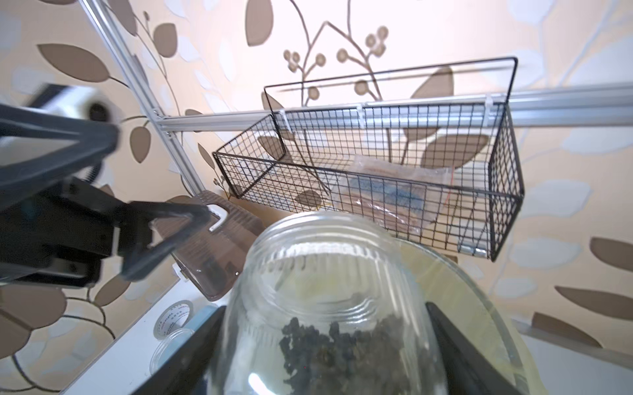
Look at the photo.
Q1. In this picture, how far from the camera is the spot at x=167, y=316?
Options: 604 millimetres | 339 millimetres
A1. 604 millimetres

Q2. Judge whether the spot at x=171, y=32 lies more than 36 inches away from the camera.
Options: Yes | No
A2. No

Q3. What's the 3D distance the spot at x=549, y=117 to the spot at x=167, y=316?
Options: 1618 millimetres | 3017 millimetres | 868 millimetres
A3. 868 millimetres

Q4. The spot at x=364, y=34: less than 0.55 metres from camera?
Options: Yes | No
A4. Yes

